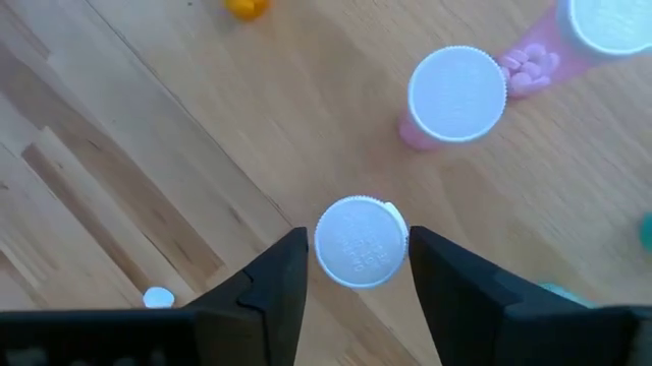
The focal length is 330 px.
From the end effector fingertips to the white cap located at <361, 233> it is 18 mm.
